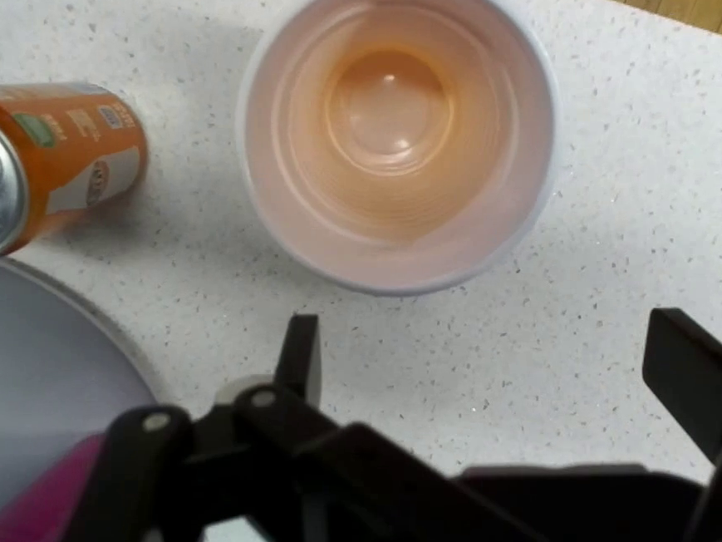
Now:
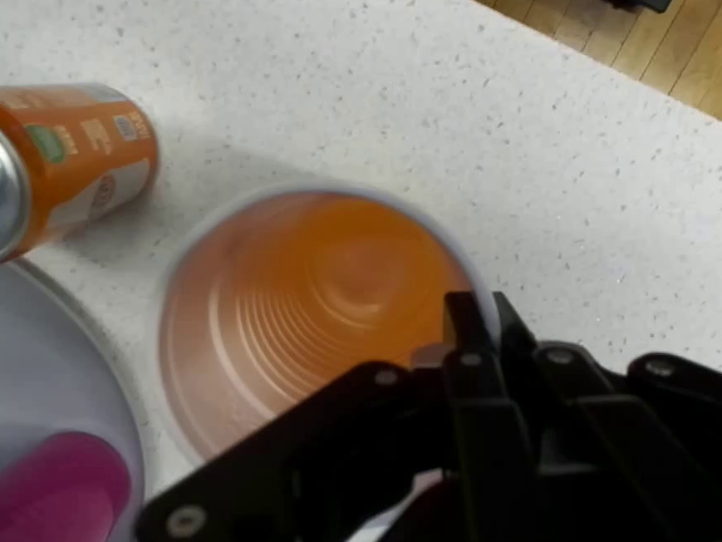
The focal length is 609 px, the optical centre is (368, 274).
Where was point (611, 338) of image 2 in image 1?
[615, 259]
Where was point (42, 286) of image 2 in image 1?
[54, 290]
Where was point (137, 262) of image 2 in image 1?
[142, 253]
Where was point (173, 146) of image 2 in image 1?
[159, 134]
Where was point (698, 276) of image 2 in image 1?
[690, 184]
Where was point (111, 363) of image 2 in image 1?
[132, 357]
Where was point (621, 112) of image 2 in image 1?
[590, 32]
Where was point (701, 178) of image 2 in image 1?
[679, 85]
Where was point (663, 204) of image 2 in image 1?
[645, 117]
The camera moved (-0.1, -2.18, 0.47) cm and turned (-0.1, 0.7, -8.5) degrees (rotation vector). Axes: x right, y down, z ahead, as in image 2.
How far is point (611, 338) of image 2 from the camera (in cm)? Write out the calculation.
Same point in image 1: (615, 259)
Lens distortion: small
With the camera's turn undone = (615, 259) rotated by (0.1, -0.7, 8.5) degrees = (606, 294)
Parallax in y = 294 - 338 = -44 px
Pixels from centre = 294 - 274 = 20 px
Depth = (focal length * move down - pixels from centre * move ahead) / parallax = (609 * (-2.18) - 20 * 0.47) / (-44) = (-1327.62 - 9.4) / (-44) = -1337.02 / (-44) = 30.4 cm
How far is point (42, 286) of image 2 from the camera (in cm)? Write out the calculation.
Same point in image 1: (54, 290)
Lens distortion: small
With the camera's turn undone = (54, 290) rotated by (0.1, -0.7, 8.5) degrees = (46, 242)
Parallax in y = 242 - 286 = -44 px
Pixels from centre = 242 - 274 = -32 px
Depth = (focal length * move down - pixels from centre * move ahead) / parallax = (609 * (-2.18) - (-32) * 0.47) / (-44) = (-1327.62 - (-15.04)) / (-44) = -1312.58 / (-44) = 29.8 cm
